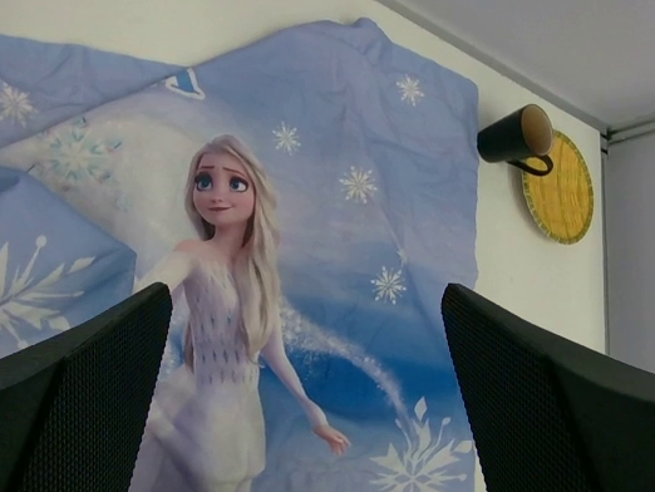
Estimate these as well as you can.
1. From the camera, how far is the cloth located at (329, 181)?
0.524 meters
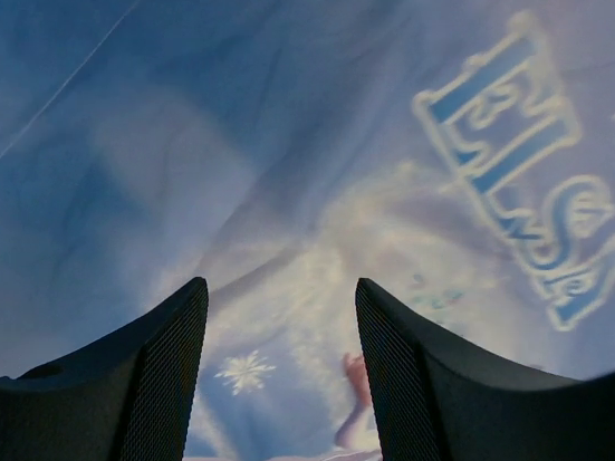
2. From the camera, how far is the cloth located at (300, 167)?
0.258 meters
